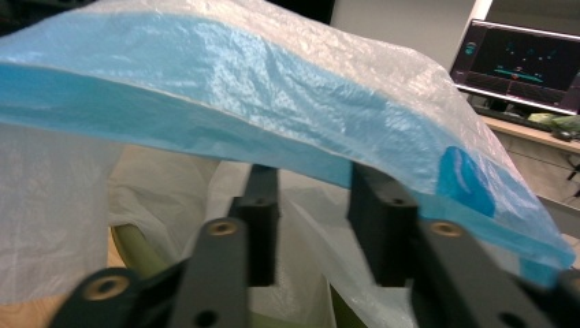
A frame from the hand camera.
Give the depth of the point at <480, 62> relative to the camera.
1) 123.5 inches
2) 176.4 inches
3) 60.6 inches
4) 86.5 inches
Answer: 3
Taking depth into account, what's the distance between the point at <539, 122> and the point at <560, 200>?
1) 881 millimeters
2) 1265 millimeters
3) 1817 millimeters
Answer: 3
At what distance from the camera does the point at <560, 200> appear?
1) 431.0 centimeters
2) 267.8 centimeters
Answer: 2
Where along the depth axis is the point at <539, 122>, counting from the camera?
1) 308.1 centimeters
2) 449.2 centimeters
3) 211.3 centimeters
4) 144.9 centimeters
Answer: 4
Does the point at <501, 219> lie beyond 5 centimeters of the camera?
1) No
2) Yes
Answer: 2
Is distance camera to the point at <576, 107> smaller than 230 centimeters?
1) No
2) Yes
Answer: 2
